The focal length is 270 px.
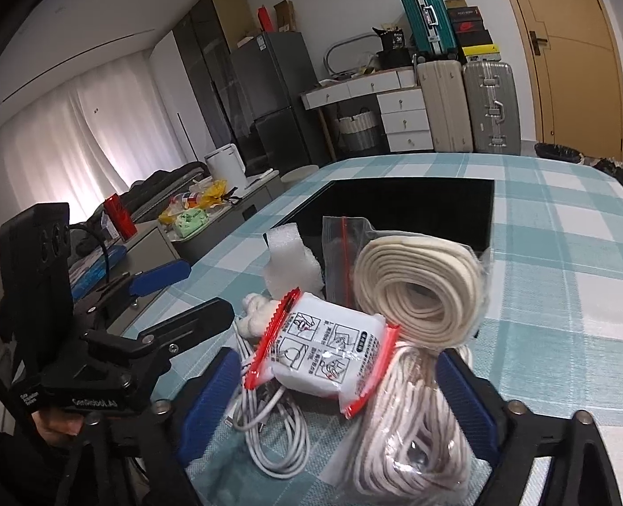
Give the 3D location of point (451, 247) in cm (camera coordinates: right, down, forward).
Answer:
(6.9, -0.4, 12.1)

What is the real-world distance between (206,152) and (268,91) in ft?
4.355

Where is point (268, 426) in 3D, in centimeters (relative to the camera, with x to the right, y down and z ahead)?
(-3.2, 11.6, 15.4)

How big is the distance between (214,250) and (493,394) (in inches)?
17.23

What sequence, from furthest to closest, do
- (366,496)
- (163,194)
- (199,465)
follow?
(163,194) > (199,465) > (366,496)

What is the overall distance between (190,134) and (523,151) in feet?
11.635

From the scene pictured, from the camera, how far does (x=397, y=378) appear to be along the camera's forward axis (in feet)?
0.408

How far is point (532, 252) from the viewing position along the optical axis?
0.657 feet

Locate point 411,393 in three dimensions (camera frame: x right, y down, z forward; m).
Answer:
(0.049, 0.070, 0.116)

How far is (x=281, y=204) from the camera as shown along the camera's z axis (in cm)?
51.7

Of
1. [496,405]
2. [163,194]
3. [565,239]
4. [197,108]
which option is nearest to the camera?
[496,405]

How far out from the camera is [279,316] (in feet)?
0.469

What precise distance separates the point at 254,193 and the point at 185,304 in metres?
0.851

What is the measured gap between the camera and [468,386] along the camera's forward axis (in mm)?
72

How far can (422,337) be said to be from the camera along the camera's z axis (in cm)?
13.7

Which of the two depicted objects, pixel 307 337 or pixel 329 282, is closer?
pixel 307 337

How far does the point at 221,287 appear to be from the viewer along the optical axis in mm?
329

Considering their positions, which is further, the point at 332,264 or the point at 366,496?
the point at 332,264

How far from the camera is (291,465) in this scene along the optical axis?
0.408 feet

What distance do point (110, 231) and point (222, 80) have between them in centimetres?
221.2

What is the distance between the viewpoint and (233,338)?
0.798 ft

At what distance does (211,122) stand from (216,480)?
10.732ft

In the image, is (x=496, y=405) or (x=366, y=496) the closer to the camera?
(x=496, y=405)
